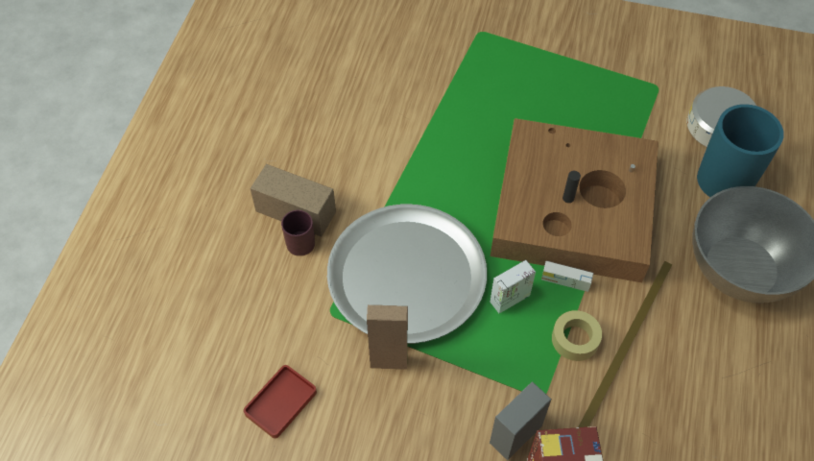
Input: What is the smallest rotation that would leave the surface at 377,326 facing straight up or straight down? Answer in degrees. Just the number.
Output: 90
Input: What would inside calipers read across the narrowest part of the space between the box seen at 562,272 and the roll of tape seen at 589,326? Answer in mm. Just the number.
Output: 37
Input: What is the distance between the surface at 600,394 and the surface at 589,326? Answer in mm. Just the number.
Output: 75
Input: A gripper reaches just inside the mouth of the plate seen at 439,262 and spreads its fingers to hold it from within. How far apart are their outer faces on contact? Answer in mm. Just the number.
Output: 178
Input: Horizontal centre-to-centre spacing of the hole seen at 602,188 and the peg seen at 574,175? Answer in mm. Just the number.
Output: 44
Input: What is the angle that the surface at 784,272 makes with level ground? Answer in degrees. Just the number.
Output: 51
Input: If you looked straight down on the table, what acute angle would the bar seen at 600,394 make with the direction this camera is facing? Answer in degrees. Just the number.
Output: 31
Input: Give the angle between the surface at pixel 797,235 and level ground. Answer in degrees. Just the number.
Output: 68
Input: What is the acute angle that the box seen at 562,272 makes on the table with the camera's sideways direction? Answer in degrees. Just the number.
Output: 17
